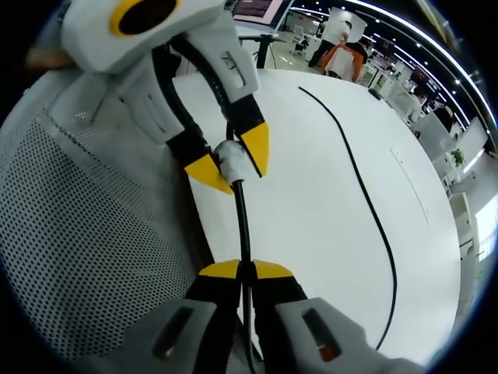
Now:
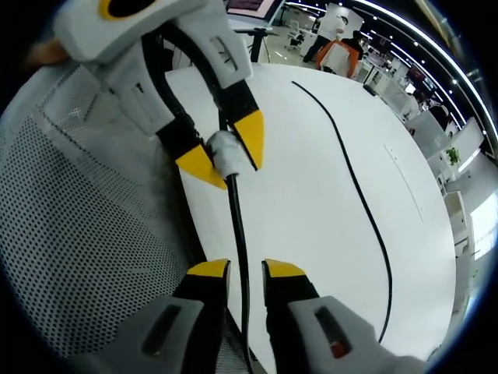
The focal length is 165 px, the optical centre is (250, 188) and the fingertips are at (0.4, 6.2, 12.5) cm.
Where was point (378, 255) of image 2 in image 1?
[383, 257]
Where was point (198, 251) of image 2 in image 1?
[206, 253]
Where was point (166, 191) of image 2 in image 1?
[173, 194]
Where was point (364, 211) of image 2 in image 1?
[371, 215]
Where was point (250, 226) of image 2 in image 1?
[257, 229]
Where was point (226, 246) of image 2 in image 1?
[233, 247]
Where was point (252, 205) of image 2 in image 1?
[258, 209]
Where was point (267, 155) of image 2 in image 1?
[272, 162]
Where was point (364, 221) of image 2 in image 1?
[370, 225]
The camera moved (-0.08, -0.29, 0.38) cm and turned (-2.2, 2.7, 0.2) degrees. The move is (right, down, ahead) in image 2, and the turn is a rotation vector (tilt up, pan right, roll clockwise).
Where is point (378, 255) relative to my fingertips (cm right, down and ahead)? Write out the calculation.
Match in image 1: (383, 257)
Lens distortion: too large to triangulate
Depth by eye ≈ 21.9 cm
Right of the camera ≈ 24.0 cm
Down from the camera ≈ 12.4 cm
From the fingertips = (right, down, depth) - fingertips = (24.0, 12.4, 21.9) - (0.4, 6.2, 12.5) = (23.6, 6.2, 9.4) cm
Between the fingers? no
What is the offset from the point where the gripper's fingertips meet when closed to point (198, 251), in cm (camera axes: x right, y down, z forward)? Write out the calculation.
Match in image 1: (206, 253)
Lens distortion: small
Corrected for the turn = (206, 253) rotated by (2.2, -2.7, -0.2) degrees = (198, 247)
Shift in y = 247 - 251 = -4 px, too small to triangulate
Depth by eye ≈ 19.0 cm
Right of the camera ≈ -6.5 cm
Down from the camera ≈ 7.9 cm
From the fingertips = (right, down, depth) - fingertips = (-6.5, 7.9, 19.0) - (0.4, 6.2, 12.5) = (-6.9, 1.7, 6.5) cm
Between the fingers? no
